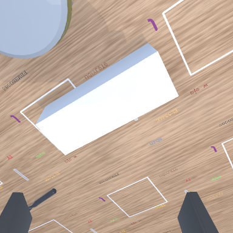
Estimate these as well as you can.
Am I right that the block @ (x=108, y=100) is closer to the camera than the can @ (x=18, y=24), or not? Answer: no
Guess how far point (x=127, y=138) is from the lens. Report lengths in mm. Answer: 257 millimeters
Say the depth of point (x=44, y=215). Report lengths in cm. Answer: 33.1 centimeters
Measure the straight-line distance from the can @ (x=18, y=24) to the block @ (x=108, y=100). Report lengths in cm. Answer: 9.7 centimeters
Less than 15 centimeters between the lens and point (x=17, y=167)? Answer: no
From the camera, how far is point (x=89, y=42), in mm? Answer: 193 millimeters
